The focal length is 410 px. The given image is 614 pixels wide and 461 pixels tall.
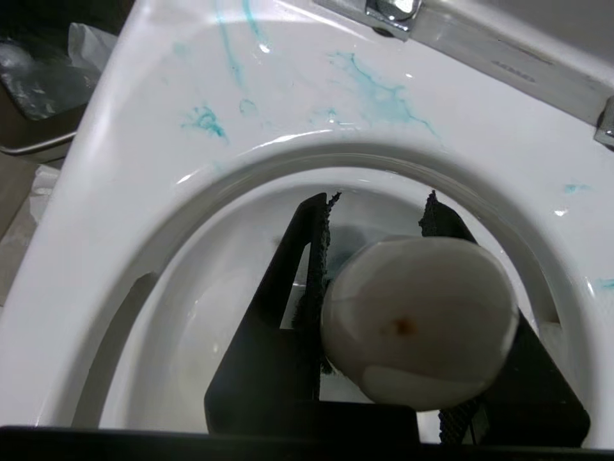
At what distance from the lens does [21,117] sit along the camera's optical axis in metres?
0.360

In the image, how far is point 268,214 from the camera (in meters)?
0.310

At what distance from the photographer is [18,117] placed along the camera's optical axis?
0.359 metres

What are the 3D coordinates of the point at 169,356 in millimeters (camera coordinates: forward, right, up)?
(322, -103, -96)

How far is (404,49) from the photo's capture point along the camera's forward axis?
0.221 metres

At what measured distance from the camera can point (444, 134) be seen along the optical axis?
220 millimetres

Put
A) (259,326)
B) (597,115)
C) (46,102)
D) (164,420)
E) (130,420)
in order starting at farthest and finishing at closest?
(46,102) → (164,420) → (130,420) → (597,115) → (259,326)

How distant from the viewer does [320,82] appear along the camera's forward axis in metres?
0.222

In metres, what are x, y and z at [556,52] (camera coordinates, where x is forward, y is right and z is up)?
(0.179, 0.114, 0.081)

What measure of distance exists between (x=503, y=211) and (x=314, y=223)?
0.166m

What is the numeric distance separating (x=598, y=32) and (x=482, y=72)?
62 mm

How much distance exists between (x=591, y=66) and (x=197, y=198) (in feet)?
0.671

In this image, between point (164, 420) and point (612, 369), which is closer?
point (612, 369)

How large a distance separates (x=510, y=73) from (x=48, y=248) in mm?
258

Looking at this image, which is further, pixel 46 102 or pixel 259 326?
pixel 46 102

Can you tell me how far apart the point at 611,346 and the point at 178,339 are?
289mm

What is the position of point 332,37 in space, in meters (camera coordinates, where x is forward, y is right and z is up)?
(0.222, 0.014, 0.104)

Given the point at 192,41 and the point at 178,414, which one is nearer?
the point at 192,41

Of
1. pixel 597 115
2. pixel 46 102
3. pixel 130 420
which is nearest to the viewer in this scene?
pixel 597 115

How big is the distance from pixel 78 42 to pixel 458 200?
1.447 ft

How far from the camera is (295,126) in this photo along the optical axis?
0.730ft

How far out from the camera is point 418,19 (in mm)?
204

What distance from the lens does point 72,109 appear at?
0.362m
